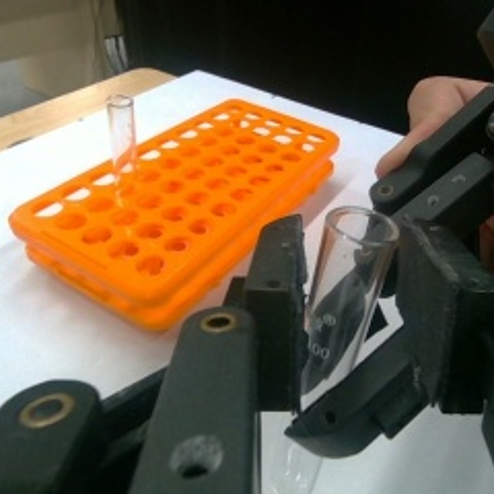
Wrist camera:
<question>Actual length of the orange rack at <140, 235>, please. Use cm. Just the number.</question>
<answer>24.1</answer>
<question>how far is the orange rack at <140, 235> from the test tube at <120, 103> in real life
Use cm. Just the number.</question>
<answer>8.0</answer>
